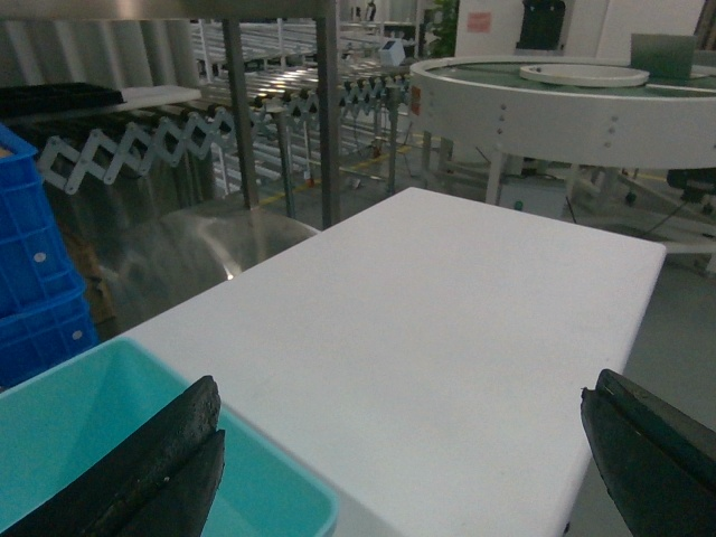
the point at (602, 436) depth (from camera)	9.7 centimetres
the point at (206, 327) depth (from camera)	54.4 centimetres
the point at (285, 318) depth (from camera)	56.4 centimetres
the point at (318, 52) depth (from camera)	110.8 centimetres
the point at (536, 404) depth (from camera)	43.9 centimetres
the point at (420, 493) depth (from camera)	35.6 centimetres
